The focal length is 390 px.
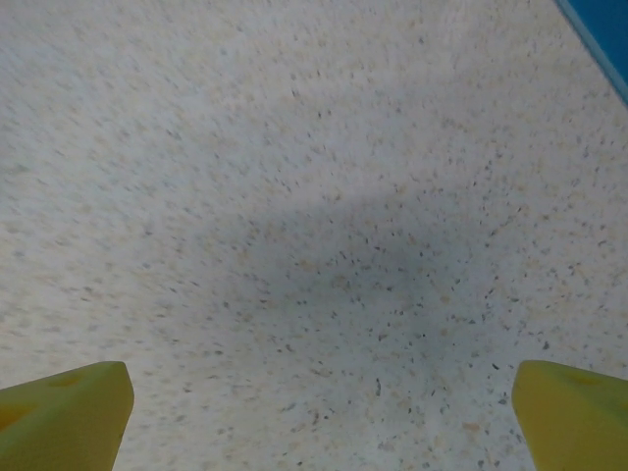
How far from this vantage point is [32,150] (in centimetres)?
24.9

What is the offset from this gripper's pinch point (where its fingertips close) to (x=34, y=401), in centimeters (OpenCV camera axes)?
(-5.5, -0.4, -2.1)

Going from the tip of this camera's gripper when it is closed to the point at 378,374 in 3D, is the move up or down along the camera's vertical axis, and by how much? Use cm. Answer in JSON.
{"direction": "down", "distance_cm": 3.1}

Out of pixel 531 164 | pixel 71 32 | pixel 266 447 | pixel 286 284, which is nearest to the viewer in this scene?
pixel 266 447

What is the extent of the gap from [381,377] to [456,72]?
0.699ft

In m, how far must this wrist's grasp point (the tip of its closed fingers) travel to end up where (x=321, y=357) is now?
0.101

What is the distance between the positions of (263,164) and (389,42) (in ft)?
0.453

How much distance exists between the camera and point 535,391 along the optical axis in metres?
0.085

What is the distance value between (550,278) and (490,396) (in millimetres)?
73

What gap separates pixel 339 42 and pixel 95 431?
0.283 m

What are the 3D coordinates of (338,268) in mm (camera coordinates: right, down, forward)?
(12, 16, 210)

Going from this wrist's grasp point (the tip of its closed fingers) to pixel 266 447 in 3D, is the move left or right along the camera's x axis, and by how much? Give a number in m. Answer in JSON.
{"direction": "left", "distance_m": 0.024}

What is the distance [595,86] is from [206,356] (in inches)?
11.90

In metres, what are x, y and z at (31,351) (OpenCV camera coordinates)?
(-0.146, 0.058, 0.196)

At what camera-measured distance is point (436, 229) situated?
0.716 feet

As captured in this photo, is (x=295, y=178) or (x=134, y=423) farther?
(x=295, y=178)

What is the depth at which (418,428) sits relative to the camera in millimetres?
176

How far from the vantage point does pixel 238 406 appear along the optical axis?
0.598 feet

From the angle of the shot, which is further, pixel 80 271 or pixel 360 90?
pixel 360 90

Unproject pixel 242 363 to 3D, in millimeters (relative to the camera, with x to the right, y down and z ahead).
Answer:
(-36, 62, 190)

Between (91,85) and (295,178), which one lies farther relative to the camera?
(91,85)

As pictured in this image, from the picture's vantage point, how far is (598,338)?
0.191 meters

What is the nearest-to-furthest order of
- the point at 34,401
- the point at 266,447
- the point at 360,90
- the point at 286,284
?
the point at 34,401, the point at 266,447, the point at 286,284, the point at 360,90

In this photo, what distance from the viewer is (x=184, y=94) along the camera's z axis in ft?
0.871

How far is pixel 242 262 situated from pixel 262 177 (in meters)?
0.056

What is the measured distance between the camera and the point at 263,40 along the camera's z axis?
286 mm

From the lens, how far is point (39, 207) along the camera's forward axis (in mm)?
231
